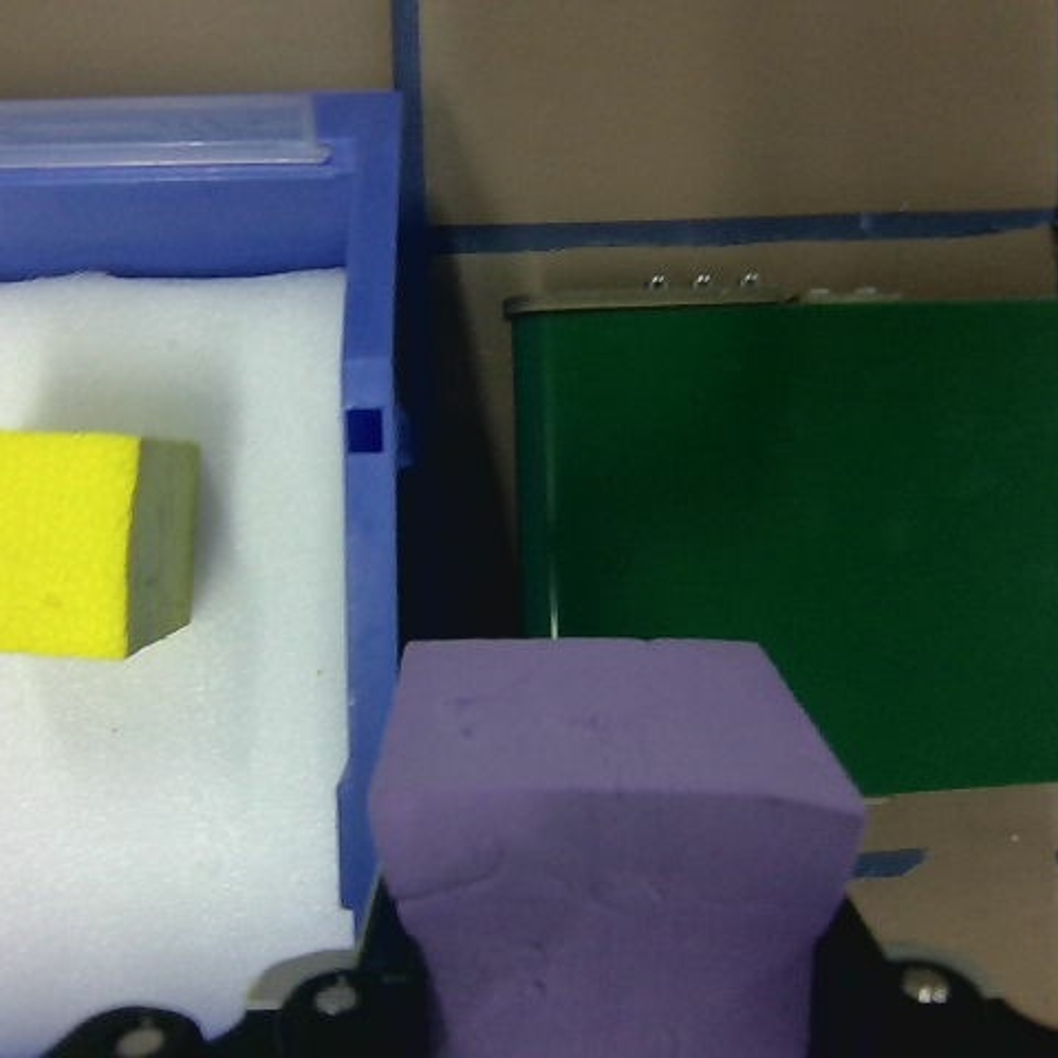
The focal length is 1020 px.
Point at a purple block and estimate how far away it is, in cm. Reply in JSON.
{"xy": [613, 814], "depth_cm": 12.7}
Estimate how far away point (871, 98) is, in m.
0.369
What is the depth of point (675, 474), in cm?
30.4
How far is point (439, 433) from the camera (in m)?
0.368
